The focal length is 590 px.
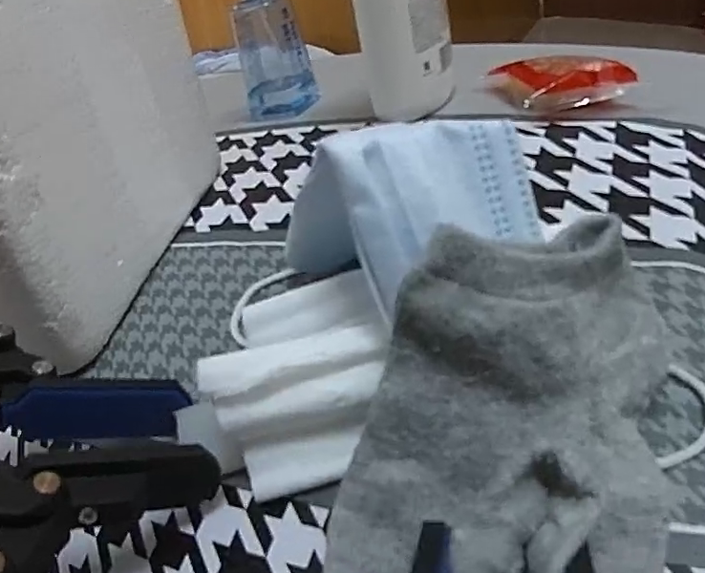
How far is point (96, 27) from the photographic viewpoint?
21.7cm

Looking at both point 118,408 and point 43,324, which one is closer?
point 118,408

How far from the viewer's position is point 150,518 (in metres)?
0.159

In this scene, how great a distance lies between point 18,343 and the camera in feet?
0.703

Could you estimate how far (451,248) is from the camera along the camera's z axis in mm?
130

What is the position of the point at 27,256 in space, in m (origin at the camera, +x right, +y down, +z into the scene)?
(-0.121, -0.016, 0.192)

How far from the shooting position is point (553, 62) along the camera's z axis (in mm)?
314

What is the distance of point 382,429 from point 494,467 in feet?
0.088

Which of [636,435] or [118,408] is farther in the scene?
[118,408]

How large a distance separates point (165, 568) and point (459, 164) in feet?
0.435

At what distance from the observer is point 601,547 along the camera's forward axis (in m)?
0.103

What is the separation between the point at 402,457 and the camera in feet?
0.419

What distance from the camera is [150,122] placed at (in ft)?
0.849

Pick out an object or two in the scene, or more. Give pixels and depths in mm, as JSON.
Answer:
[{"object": "grey sock", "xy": [519, 389], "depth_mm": 126}]

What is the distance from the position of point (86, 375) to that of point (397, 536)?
0.161 meters

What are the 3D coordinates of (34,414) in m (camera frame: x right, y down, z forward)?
(-0.097, 0.032, 0.153)

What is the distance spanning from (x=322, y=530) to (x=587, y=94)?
259 mm

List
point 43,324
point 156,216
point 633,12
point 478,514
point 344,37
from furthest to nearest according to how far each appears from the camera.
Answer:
point 633,12 → point 344,37 → point 156,216 → point 43,324 → point 478,514
